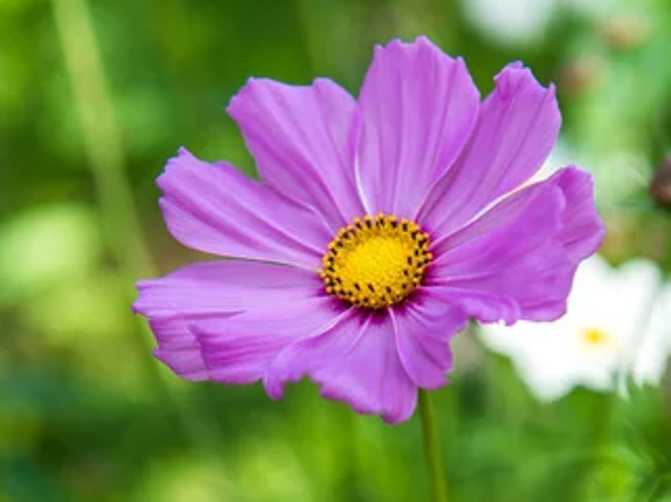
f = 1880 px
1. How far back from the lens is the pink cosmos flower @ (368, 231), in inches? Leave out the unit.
12.7
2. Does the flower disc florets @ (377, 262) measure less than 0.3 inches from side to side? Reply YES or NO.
NO
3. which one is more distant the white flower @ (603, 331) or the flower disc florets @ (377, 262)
white flower
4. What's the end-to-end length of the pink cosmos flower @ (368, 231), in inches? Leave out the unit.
3.0
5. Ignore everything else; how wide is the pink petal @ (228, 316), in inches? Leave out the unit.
0.8
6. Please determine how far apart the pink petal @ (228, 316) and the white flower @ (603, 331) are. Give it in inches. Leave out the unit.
7.7
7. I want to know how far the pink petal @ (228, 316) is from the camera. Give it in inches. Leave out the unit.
12.1
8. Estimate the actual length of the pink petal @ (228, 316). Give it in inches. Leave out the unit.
1.2
